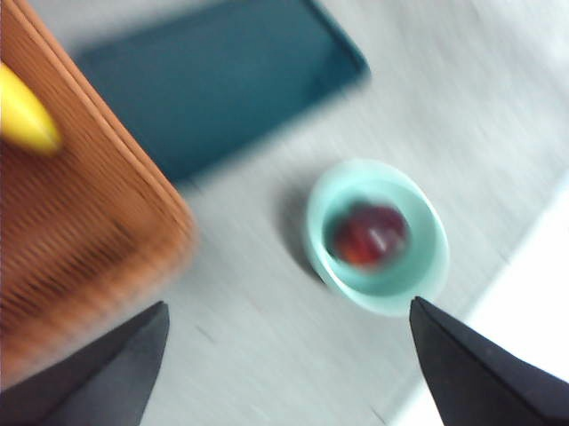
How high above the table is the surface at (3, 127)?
approx. 4.2 cm
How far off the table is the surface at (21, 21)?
approx. 5.9 cm
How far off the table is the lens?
approx. 32.7 cm
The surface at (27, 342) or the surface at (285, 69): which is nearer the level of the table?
the surface at (285, 69)
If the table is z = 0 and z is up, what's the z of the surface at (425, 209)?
approx. 4.7 cm
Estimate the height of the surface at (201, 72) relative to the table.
approx. 0.0 cm
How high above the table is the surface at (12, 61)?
approx. 2.9 cm
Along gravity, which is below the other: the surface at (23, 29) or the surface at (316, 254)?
the surface at (316, 254)
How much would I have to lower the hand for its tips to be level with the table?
approx. 20.9 cm
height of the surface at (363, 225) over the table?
approx. 5.1 cm
